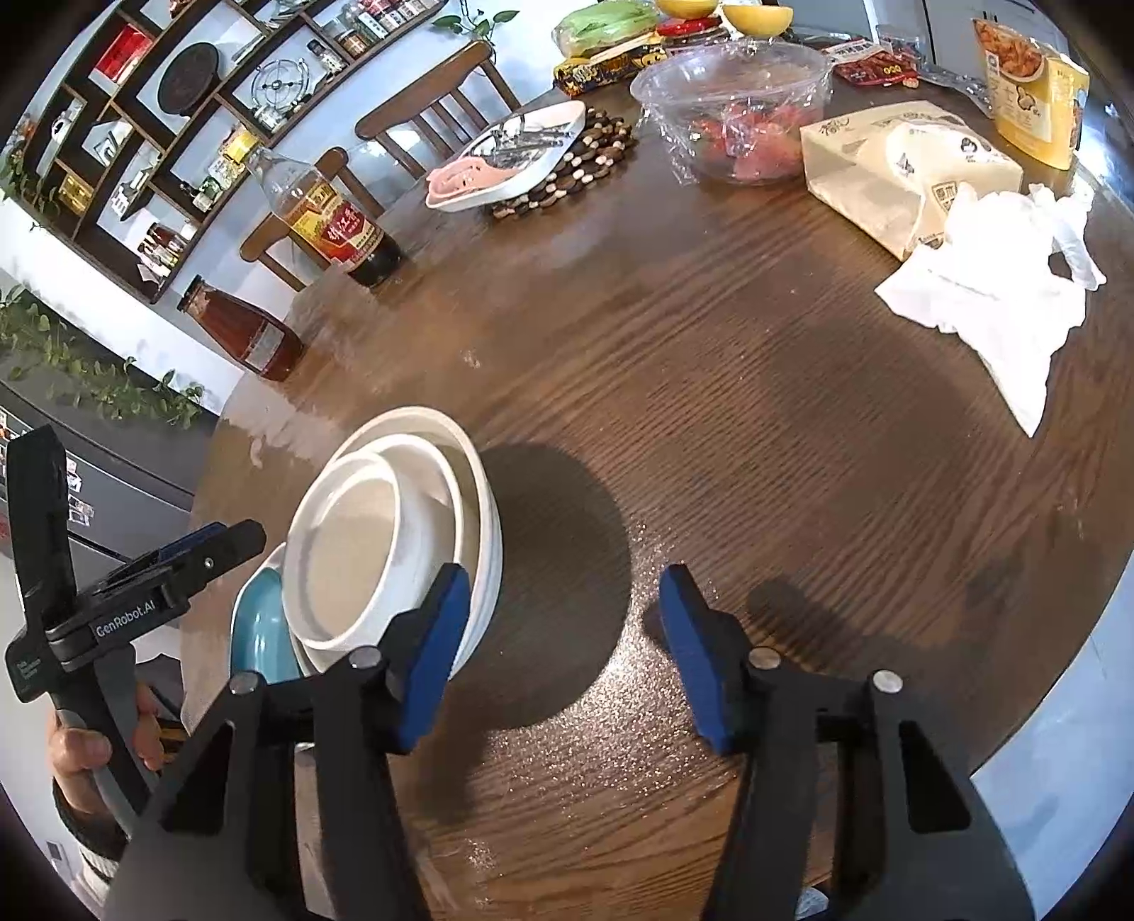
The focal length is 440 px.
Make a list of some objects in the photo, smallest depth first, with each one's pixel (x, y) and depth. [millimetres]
white bowl: [366, 545], 164 mm
white bowl: [434, 426], 179 mm
blue bowl: [261, 642], 265 mm
white tray: [571, 114], 296 mm
glass sauce bottle: [296, 193], 299 mm
brown woven placemat: [604, 140], 302 mm
red sauce bottle: [255, 338], 408 mm
wooden chair: [333, 164], 855 mm

